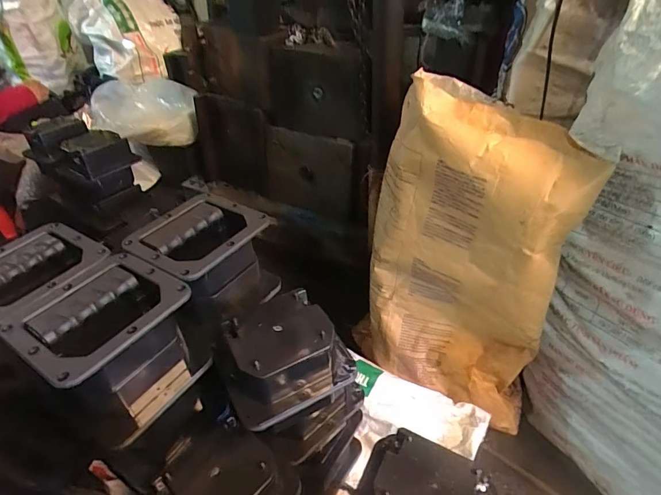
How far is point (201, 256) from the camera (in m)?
0.528
